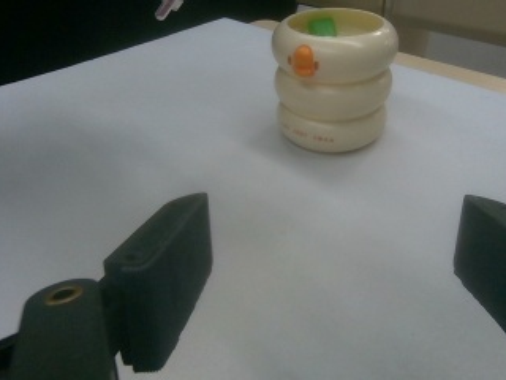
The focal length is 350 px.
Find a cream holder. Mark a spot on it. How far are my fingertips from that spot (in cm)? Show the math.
Where the fingertips would meet: pixel (328, 210), depth ≈ 11.2 cm
Cream holder: pixel (334, 78), depth ≈ 25.6 cm
Forward = object depth - fingertip depth = 25.6 - 11.2 = 14.4 cm
Right of the fingertips ≈ 1.6 cm
Down from the fingertips ≈ -9.0 cm
Straight-line distance = √(forward² + right² + down²) = √(14.4² + 1.6² + (-9.0)²) = 17.1 cm
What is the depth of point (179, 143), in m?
0.33
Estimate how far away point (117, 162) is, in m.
0.30
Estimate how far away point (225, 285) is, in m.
0.21
